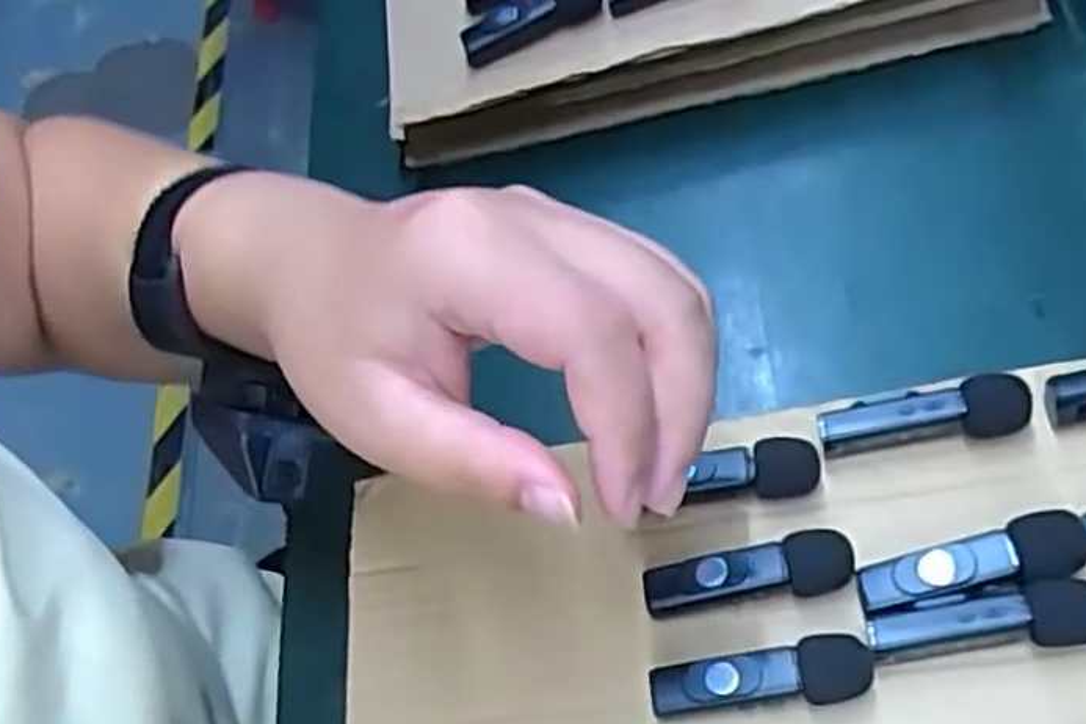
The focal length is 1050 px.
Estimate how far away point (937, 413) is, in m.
0.330
